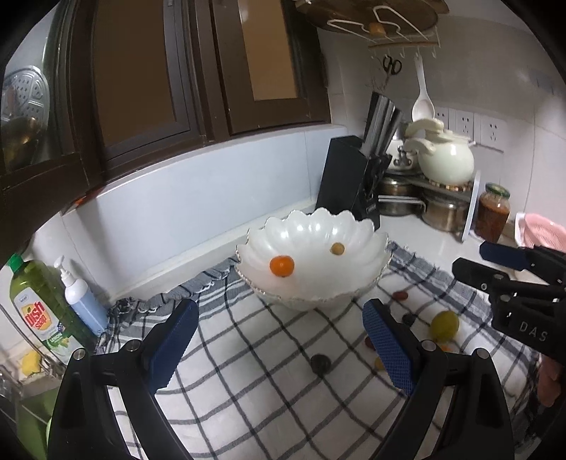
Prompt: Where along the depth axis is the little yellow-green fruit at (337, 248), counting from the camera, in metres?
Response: Around 0.442m.

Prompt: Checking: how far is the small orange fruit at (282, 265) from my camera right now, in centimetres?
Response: It's 39.6cm away.

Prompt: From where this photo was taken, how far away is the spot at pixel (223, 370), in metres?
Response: 0.265m from the camera.

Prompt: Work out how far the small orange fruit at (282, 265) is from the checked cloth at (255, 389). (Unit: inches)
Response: My estimate is 8.7in.

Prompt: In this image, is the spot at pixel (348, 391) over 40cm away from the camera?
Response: nope

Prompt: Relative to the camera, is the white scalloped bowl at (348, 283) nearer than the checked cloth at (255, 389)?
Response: nope

